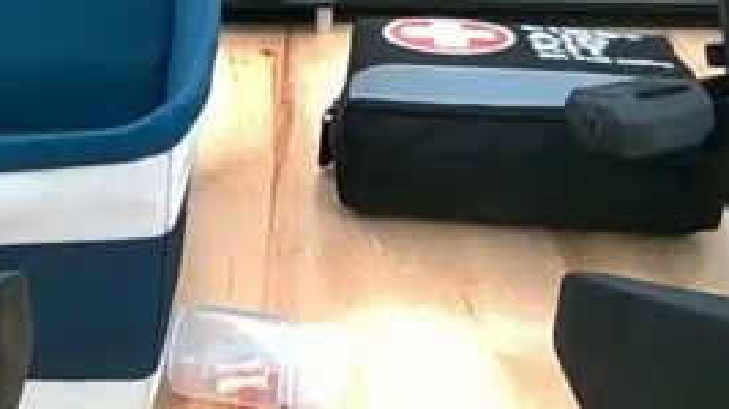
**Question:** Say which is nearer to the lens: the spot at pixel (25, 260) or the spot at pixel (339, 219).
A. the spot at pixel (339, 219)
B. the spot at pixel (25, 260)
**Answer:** B.

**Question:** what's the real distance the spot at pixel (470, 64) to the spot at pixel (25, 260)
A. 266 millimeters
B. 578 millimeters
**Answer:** A.

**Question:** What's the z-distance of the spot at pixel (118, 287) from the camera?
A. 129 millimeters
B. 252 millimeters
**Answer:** B.

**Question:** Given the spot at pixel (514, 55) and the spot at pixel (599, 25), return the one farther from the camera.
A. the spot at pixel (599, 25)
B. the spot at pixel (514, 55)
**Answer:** A.

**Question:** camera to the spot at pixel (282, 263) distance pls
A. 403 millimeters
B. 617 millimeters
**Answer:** A.

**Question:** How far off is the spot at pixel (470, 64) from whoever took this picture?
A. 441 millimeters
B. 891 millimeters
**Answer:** A.

